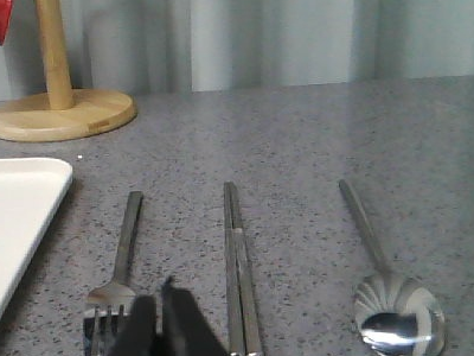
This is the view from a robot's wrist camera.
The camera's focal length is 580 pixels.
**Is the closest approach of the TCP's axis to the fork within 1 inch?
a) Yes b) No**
b)

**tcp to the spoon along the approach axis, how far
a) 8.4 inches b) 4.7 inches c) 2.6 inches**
b)

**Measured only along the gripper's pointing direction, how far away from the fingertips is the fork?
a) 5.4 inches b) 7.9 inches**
a)

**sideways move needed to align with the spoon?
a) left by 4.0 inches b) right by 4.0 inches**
b)

